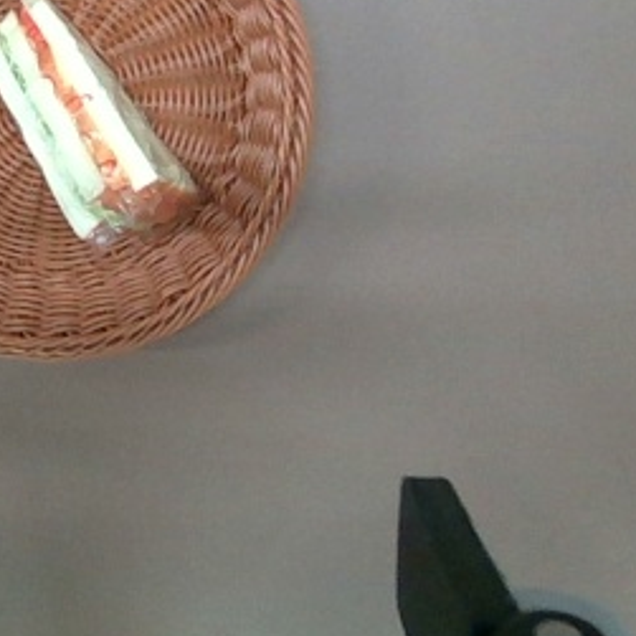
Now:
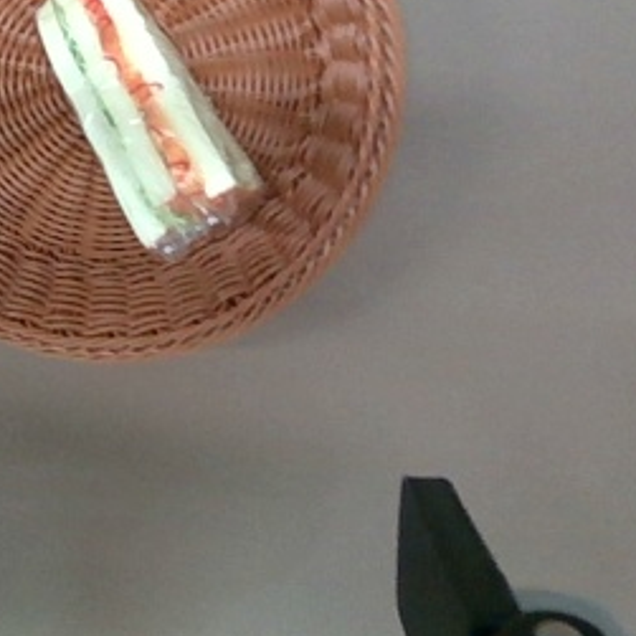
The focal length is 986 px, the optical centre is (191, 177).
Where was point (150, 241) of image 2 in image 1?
[85, 234]
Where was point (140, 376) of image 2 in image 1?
[99, 379]
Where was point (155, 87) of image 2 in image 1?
[86, 98]
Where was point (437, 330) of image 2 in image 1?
[372, 321]
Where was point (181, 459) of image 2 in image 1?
[142, 458]
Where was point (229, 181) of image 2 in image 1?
[152, 175]
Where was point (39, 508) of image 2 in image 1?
[11, 512]
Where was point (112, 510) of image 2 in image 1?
[81, 511]
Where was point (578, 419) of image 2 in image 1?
[512, 399]
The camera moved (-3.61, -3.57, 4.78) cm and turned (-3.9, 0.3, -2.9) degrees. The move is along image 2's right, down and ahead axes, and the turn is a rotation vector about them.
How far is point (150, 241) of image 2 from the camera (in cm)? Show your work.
In image 1: (85, 234)
Lens distortion: small
With the camera's turn undone = (85, 234) rotated by (3.9, -0.3, 2.9) degrees = (79, 161)
Parallax in y = 161 − 241 = -80 px
Pixels from centre = 161 − 177 = -16 px
Depth = (focal length × move down − pixels from centre × move ahead) ÷ parallax = (986 × (-3.57) − (-16) × 4.78) ÷ (-80) = (-3520.02 − (-76.48)) ÷ (-80) = -3443.54 ÷ (-80) = 43.0 cm
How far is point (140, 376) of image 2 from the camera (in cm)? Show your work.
In image 1: (99, 379)
Lens distortion: small
With the camera's turn undone = (99, 379) rotated by (3.9, -0.3, 2.9) degrees = (87, 305)
Parallax in y = 305 − 376 = -71 px
Pixels from centre = 305 − 177 = 128 px
Depth = (focal length × move down − pixels from centre × move ahead) ÷ parallax = (986 × (-3.57) − 128 × 4.78) ÷ (-71) = (-3520.02 − 611.84) ÷ (-71) = -4131.86 ÷ (-71) = 58.2 cm
